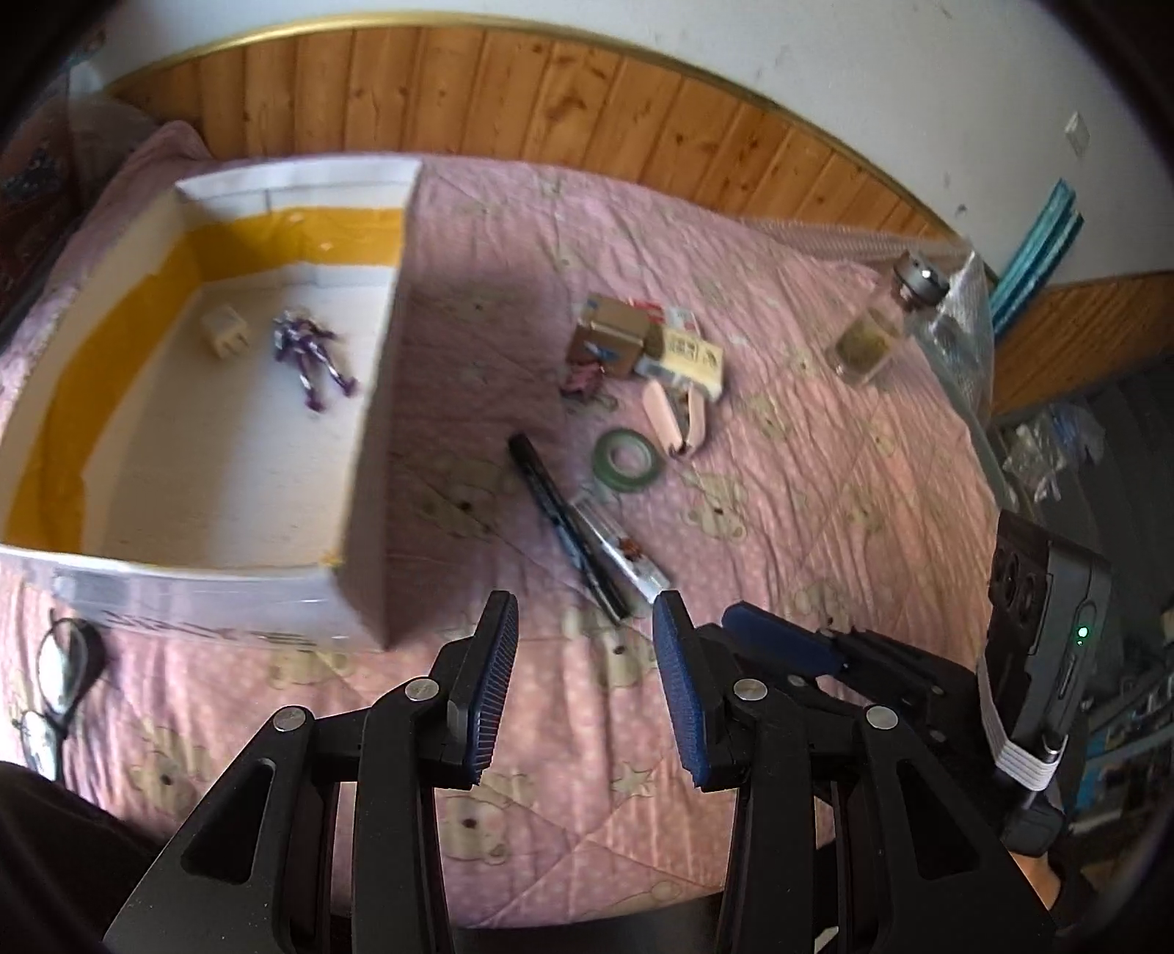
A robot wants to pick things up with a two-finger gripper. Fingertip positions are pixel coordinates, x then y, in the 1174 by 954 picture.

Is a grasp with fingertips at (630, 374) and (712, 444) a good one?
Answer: No

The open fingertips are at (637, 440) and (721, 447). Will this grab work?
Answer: Yes

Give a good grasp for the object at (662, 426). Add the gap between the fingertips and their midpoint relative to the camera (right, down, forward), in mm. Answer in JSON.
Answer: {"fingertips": [[639, 419], [707, 430]], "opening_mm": 59, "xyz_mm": [72, -47, 341]}

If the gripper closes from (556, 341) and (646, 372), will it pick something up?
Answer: Yes

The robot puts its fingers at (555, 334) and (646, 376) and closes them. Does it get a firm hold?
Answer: Yes

